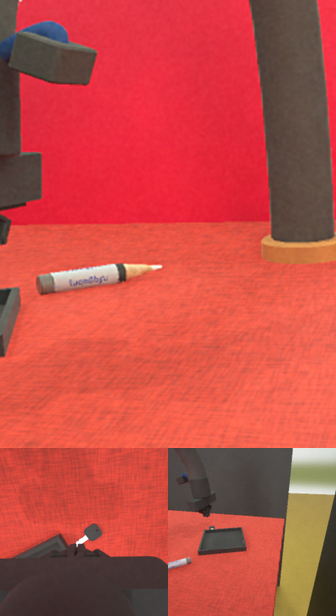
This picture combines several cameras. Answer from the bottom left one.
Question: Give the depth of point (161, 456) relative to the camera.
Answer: 0.169 meters

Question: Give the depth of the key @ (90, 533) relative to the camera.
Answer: 0.203 meters

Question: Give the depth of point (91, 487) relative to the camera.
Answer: 0.180 meters

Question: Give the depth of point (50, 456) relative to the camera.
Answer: 0.164 meters

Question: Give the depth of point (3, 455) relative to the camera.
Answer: 0.162 meters

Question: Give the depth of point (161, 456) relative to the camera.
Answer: 0.169 meters

